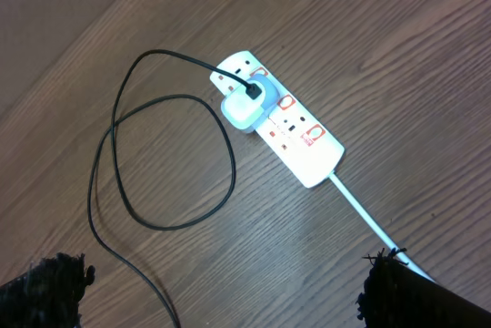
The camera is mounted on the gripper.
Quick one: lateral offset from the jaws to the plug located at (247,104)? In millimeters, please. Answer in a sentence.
Measured sideways from the fingers, the position of the plug located at (247,104) is 21 millimeters right.

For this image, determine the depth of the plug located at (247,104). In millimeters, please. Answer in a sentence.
From the look of it, the plug located at (247,104) is 351 millimeters from the camera.

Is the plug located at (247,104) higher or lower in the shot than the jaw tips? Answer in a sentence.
The plug located at (247,104) is higher in the shot.

